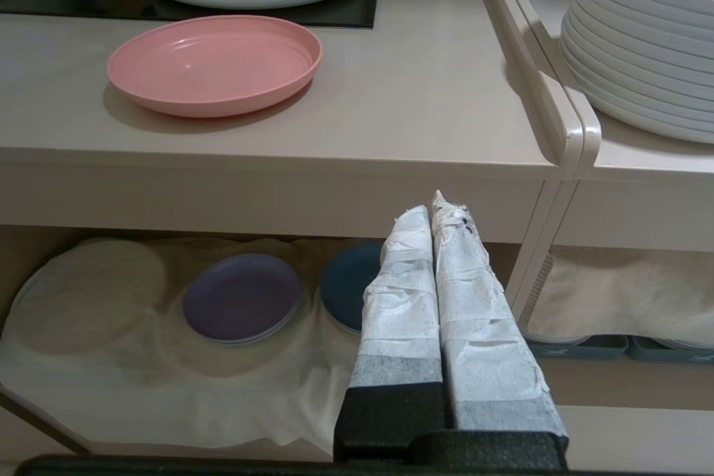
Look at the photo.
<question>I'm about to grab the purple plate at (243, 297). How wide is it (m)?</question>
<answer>The purple plate at (243, 297): about 0.189 m.</answer>
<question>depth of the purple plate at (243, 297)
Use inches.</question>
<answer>29.4 in or so.</answer>
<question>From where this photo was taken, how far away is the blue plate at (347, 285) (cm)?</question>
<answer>It's 75.2 cm away.</answer>
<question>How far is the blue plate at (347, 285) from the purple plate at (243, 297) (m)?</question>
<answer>Roughly 0.183 m.</answer>
